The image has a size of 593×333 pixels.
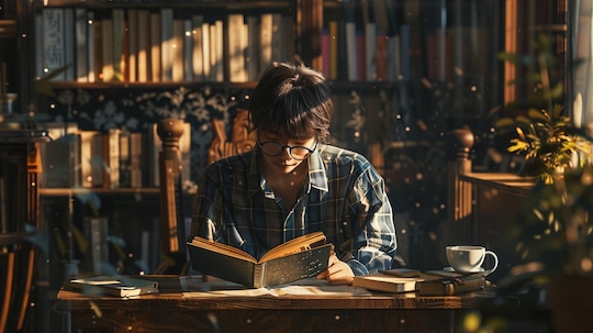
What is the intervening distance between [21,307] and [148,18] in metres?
1.41

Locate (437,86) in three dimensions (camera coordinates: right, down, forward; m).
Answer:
(0.66, -0.37, 4.54)

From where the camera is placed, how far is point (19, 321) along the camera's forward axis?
426cm

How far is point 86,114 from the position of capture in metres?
4.52

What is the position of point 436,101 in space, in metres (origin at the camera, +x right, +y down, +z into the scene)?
(0.65, -0.30, 4.54)

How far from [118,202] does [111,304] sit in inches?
108

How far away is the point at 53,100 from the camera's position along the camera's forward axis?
4.51m

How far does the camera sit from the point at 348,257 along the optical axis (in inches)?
100

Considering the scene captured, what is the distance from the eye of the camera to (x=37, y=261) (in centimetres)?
452

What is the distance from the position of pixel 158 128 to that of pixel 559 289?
10.9 ft

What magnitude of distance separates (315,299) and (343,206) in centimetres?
88

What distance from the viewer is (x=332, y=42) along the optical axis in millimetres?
4445

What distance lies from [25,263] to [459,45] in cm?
223

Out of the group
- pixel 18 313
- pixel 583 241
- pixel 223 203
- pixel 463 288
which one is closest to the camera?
pixel 583 241

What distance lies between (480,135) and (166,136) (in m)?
1.53

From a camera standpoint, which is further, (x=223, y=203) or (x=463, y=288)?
(x=223, y=203)

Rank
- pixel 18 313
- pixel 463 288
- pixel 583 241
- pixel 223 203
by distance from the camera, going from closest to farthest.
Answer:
pixel 583 241 → pixel 463 288 → pixel 223 203 → pixel 18 313

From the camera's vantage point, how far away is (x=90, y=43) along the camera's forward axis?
4410 mm

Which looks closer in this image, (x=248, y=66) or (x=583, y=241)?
(x=583, y=241)

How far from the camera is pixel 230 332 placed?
182 centimetres

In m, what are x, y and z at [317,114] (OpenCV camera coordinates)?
(0.06, -0.14, 2.58)

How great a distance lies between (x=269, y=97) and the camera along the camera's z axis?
101 inches

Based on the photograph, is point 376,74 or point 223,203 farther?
point 376,74
